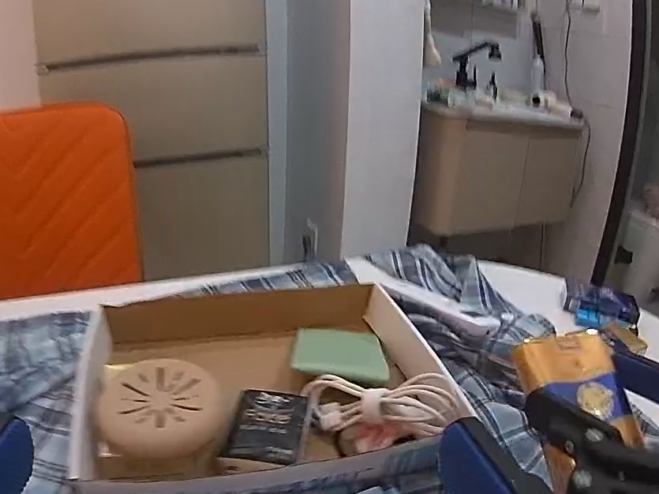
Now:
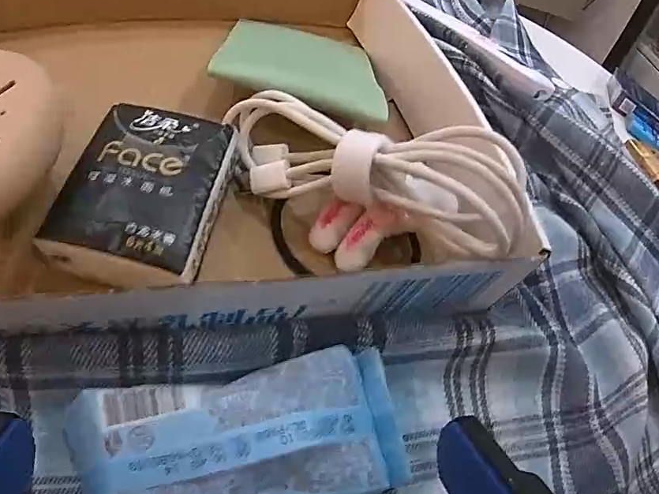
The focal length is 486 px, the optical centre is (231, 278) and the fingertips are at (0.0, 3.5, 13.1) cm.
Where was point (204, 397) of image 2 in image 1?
out of view
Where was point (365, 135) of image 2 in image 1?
[375, 390]
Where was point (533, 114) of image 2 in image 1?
[483, 348]
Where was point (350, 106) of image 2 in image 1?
[367, 375]
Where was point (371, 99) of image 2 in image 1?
[378, 367]
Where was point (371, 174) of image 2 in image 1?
[380, 408]
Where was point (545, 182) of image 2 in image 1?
[498, 386]
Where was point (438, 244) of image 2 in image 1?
[419, 434]
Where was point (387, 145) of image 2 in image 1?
[387, 392]
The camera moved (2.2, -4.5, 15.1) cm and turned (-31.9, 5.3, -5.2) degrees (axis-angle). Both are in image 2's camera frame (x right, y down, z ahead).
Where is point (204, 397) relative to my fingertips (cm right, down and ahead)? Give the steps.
Match in image 1: out of view, so can't triangulate
Depth by eye ≈ 10.7 cm
Right of the camera = (x - centre x) × depth / focal length = (204 - 231) × 10.7 / 486 = -0.6 cm
Down from the camera = (y - centre y) × depth / focal length = (397 - 278) × 10.7 / 486 = 2.6 cm
From the fingertips = (right, down, depth) - fingertips = (-0.6, 2.6, 10.7) - (0.0, 3.5, 13.1) = (-0.6, -0.9, -2.4) cm
Would the fingertips close on that exact spot? maybe
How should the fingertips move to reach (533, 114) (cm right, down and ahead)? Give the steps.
Match in image 1: (483, 348)
Lens distortion: too large to triangulate
Depth by eye ≈ 19.7 cm
Right of the camera ≈ 14.9 cm
Down from the camera ≈ -8.1 cm
From the fingertips = (right, down, depth) - fingertips = (14.9, -8.1, 19.7) - (0.0, 3.5, 13.1) = (14.9, -11.6, 6.6) cm
Would the fingertips close on that exact spot? no
